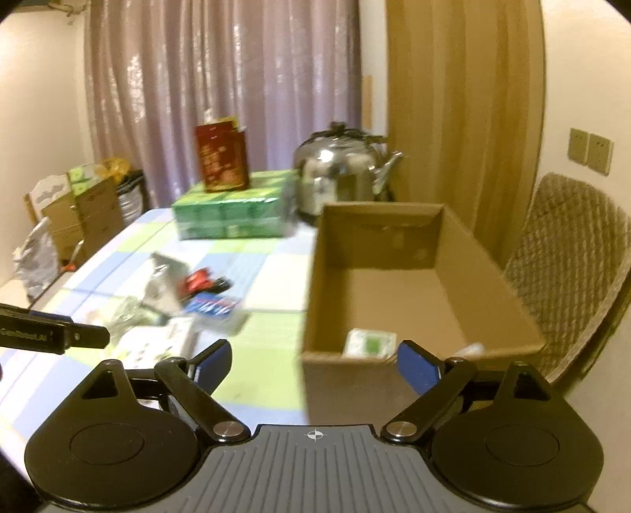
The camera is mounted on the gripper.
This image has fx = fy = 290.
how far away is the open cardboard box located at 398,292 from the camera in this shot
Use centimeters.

About 47.5 centimeters from the camera.

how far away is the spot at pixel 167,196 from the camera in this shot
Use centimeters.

About 166.5 centimeters from the camera.

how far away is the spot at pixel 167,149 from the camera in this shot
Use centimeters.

About 149.6 centimeters from the camera.

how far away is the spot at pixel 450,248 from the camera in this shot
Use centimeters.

About 43.7 centimeters from the camera.

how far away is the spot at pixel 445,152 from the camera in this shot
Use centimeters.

About 70.1 centimeters from the camera.

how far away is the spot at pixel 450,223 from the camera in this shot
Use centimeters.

About 43.0 centimeters from the camera.

